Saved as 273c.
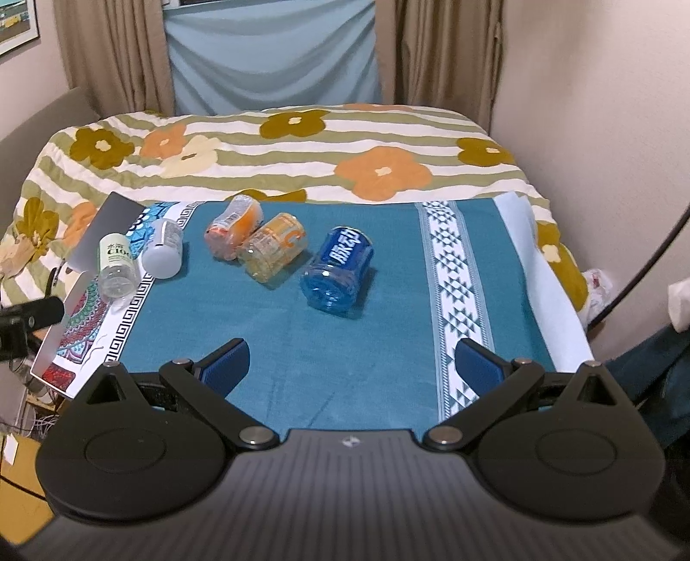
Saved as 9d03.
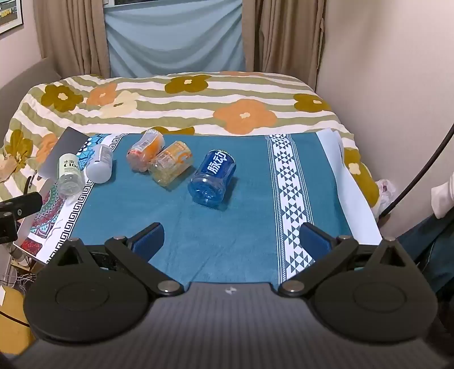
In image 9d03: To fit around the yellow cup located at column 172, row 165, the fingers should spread fifty-seven millimetres.
